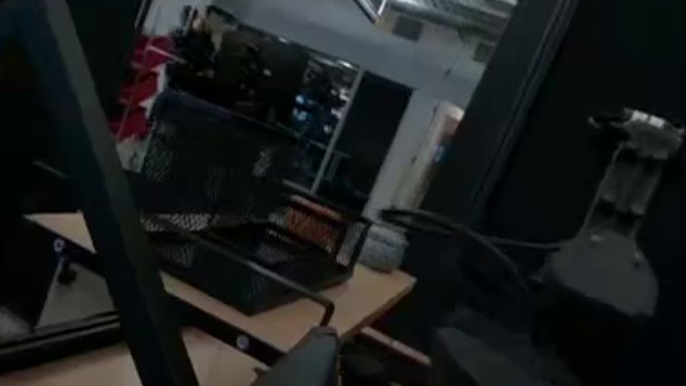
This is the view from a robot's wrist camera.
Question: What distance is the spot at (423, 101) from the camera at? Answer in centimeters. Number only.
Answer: 420

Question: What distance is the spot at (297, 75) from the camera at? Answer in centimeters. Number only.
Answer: 341

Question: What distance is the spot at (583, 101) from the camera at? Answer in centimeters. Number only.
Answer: 110

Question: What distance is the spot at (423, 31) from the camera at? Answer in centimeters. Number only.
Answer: 422

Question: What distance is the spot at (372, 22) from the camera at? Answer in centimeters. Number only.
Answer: 429

